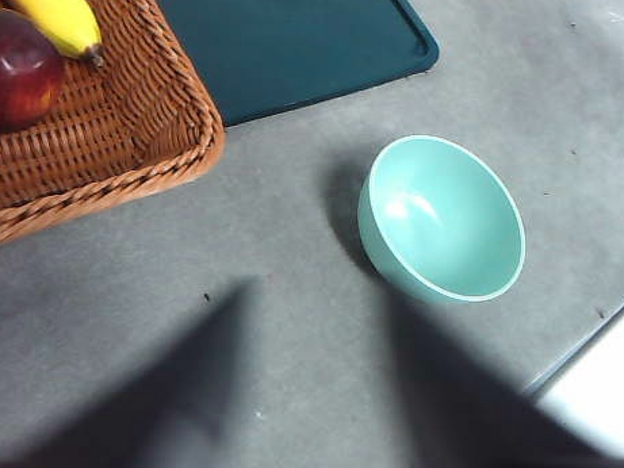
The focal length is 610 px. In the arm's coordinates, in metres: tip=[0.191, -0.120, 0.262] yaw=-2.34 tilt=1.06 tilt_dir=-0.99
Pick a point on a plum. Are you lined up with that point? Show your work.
Plum: at (2, 68)
Going straight down, the gripper lands: below the picture
Error right in the picture ~ -0.112 m
Error up in the picture ~ 0.174 m
Picture right, in the arm's axes = (cos(yaw), sin(yaw)) = (cos(-2.34), sin(-2.34)) = (-0.696, -0.718)
Picture up, in the arm's axes = (-sin(yaw), cos(yaw)) = (0.718, -0.696)
Move = error right * picture right + error up * picture up = -0.112 * (-0.696, -0.718) + 0.174 * (0.718, -0.696) = (0.203, -0.041) m
Goal = tip + move = (0.191, -0.120) + (0.203, -0.041) = (0.394, -0.161) m
Length of the move = sqrt(0.203**2 + (-0.041)**2) = 0.207 m
Lined up (within 0.02 m)? 0.207 >= 0.02, so no
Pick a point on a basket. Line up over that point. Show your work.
Basket: at (77, 130)
Going straight down, the gripper lands: below the picture
Error right in the picture ~ -0.074 m
Error up in the picture ~ 0.190 m
Picture right, in the arm's axes = (cos(yaw), sin(yaw)) = (cos(-2.34), sin(-2.34)) = (-0.696, -0.718)
Picture up, in the arm's axes = (-sin(yaw), cos(yaw)) = (0.718, -0.696)
Move = error right * picture right + error up * picture up = -0.074 * (-0.696, -0.718) + 0.190 * (0.718, -0.696) = (0.188, -0.079) m
Goal = tip + move = (0.191, -0.120) + (0.188, -0.079) = (0.379, -0.199) m
Length of the move = sqrt(0.188**2 + (-0.079)**2) = 0.204 m
Lined up before the move (within 0.02 m)? 0.204 >= 0.02, so no
